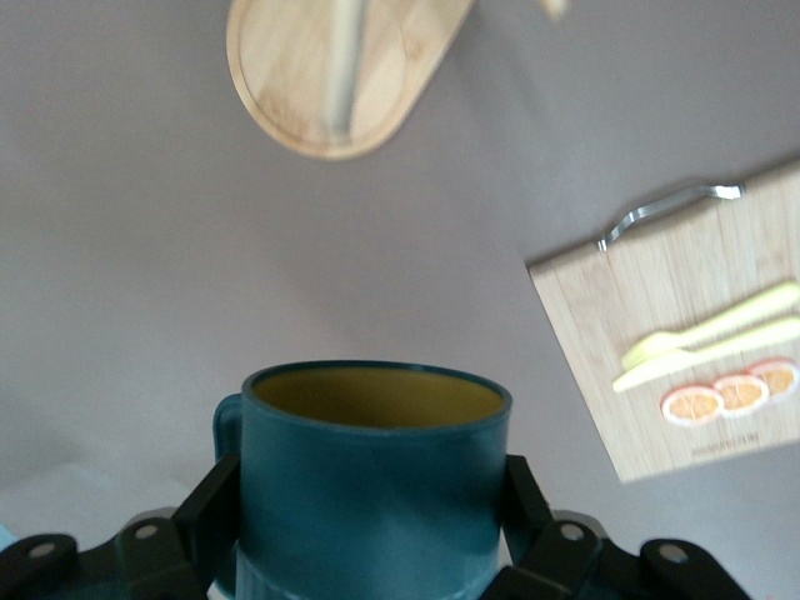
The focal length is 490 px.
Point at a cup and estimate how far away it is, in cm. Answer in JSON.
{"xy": [373, 461], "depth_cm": 10.5}
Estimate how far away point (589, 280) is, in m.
0.427
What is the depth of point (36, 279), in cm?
47.0
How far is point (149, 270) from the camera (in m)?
0.459
